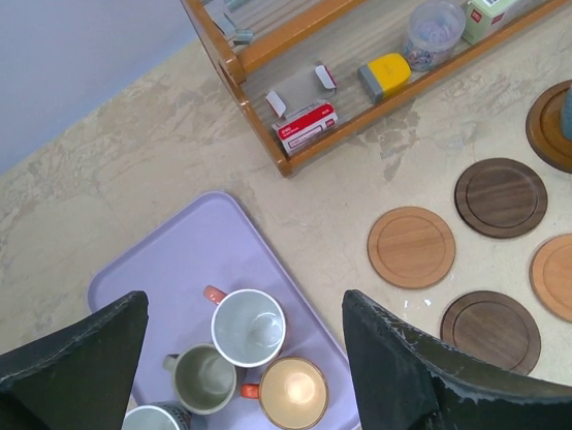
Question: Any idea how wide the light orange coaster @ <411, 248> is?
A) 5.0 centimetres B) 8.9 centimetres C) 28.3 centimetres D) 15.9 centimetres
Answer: B)

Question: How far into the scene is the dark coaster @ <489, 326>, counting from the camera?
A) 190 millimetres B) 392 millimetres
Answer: B)

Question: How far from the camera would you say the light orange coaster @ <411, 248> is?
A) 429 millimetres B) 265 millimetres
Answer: A)

